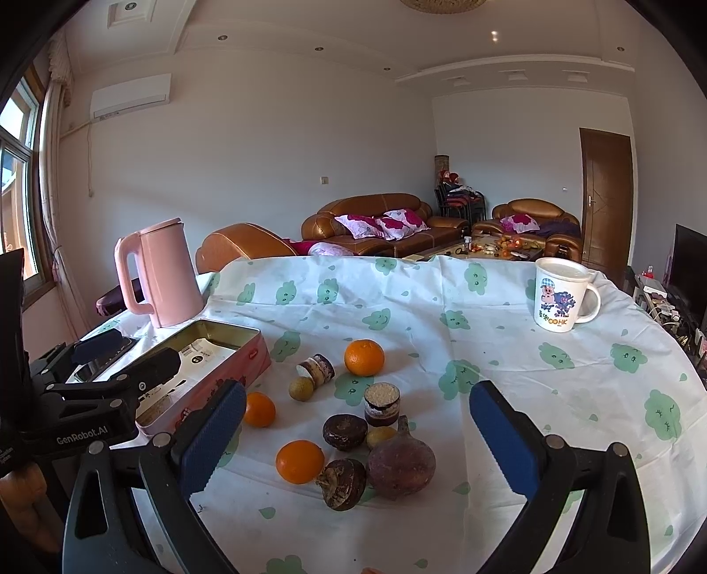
How much further from the lens than the white cartoon mug located at (559, 294) is the point at (327, 97), in feet? Digits only.
7.5
Not the pixel distance, the real one: how far is the point at (214, 150) from the white cartoon mug located at (559, 294), in feet? Digits only.
9.1
does the camera sit more than 20 ft from the point at (350, 172)
Nope.
So how far away from us is the large dark purple fruit located at (401, 462) in this picture, in feet? Digits only.
0.5
What distance separates the cloud-print tablecloth located at (573, 387) from the point at (419, 83), in feet? Digits only.
15.6
Answer this for the image: the cloud-print tablecloth located at (573, 387) closer to the camera than the point at (419, 83)?
Yep.
Need to know the nearer one: the point at (181, 240) or the point at (214, 150).
point at (181, 240)
